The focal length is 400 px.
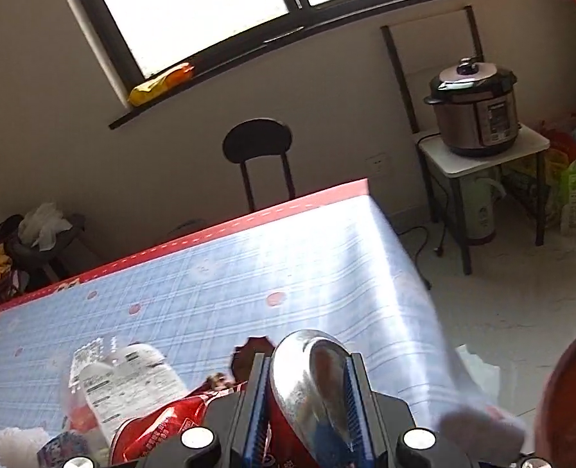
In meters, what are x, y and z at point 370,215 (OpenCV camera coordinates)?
(0.115, -0.027, 0.548)

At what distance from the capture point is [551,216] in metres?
1.292

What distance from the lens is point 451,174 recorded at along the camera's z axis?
1.125m

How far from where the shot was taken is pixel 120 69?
1378 mm

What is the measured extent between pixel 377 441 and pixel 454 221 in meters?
1.407

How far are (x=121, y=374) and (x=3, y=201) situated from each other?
1639 mm

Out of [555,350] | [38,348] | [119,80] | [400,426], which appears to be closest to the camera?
[400,426]

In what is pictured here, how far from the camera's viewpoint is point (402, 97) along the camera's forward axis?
54.82 inches

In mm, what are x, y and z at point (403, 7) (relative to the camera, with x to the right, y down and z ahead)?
(402, -822, 1209)

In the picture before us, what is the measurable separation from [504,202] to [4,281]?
2030 mm

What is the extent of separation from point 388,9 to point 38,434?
1.494 m

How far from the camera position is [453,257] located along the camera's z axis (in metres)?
1.442

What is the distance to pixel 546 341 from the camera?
98.9cm

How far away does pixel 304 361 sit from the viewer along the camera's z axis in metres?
0.106

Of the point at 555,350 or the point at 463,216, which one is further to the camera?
the point at 463,216

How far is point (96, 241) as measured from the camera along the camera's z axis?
5.425 feet

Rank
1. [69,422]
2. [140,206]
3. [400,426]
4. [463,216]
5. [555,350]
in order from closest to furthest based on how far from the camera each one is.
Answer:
[400,426] → [69,422] → [555,350] → [463,216] → [140,206]

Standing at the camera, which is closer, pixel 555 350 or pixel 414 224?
pixel 555 350

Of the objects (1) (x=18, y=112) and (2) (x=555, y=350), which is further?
(1) (x=18, y=112)

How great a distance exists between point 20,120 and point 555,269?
217.1 centimetres

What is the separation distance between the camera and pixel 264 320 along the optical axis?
469 mm

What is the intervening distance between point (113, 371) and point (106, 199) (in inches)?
51.23

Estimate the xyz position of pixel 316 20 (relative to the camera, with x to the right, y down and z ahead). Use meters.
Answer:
(0.101, -0.804, 1.331)
